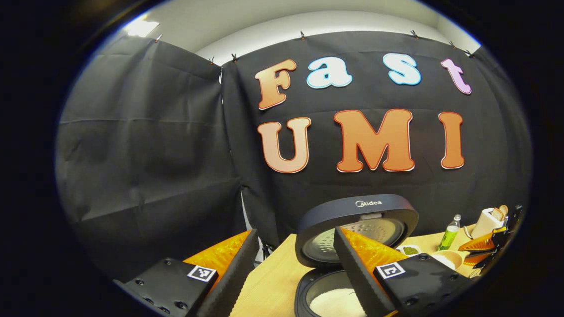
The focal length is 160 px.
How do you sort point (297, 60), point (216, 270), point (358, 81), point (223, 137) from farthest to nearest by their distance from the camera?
point (223, 137) → point (297, 60) → point (358, 81) → point (216, 270)

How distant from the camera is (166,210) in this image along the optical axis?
493 mm

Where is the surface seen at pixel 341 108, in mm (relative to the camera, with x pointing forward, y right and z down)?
(630, 256, -249)

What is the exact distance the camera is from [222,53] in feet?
3.194

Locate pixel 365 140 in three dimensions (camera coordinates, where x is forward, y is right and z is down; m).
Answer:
(0.586, 0.342, -0.086)

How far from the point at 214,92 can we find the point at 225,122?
0.248m

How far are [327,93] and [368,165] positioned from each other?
0.408 metres

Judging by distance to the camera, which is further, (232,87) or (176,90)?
(232,87)

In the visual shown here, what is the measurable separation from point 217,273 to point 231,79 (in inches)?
46.09

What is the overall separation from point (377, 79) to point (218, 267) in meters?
0.811

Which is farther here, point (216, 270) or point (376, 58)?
point (376, 58)

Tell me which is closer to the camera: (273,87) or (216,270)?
(216,270)

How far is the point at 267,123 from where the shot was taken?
0.842 meters

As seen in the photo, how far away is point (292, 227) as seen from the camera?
893mm

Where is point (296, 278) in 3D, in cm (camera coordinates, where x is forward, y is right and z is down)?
(40.4, 4.3, 47.5)

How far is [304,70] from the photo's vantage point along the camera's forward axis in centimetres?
71.0

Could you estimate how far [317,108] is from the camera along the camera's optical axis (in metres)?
0.688

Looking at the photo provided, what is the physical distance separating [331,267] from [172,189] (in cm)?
65.7

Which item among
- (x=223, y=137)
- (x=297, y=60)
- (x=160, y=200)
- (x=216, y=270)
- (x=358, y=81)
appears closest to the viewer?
(x=216, y=270)

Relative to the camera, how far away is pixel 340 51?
60.5 cm

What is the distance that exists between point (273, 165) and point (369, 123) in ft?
1.763

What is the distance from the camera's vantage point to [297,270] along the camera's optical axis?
1.493ft

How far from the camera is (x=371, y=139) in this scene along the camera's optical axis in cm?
57.4
